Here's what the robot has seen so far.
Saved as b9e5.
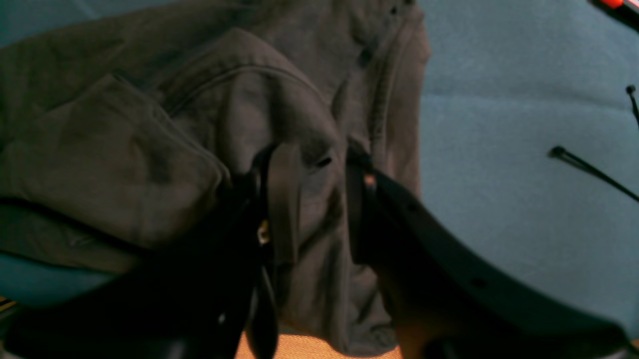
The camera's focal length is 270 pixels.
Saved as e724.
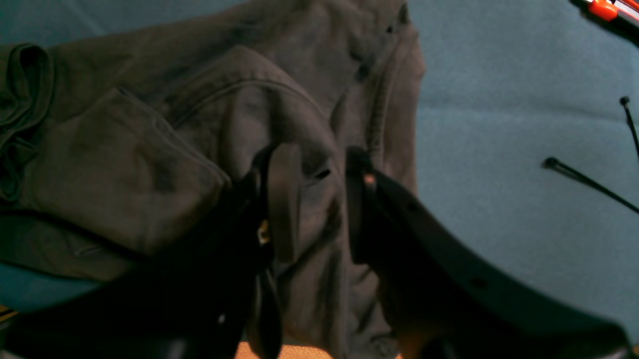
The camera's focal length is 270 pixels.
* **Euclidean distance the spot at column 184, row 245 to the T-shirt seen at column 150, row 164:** 10.8cm
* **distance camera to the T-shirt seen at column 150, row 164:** 15.2cm
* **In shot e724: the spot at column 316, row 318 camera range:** 14.3cm
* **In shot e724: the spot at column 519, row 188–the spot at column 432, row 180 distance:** 6.0cm
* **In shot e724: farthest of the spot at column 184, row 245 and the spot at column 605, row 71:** The spot at column 605, row 71
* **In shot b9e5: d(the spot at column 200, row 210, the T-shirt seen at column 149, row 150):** 4.4cm
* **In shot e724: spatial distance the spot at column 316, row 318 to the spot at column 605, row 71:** 24.8cm
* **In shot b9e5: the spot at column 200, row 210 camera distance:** 14.2cm
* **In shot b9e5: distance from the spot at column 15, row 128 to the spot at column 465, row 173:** 28.0cm
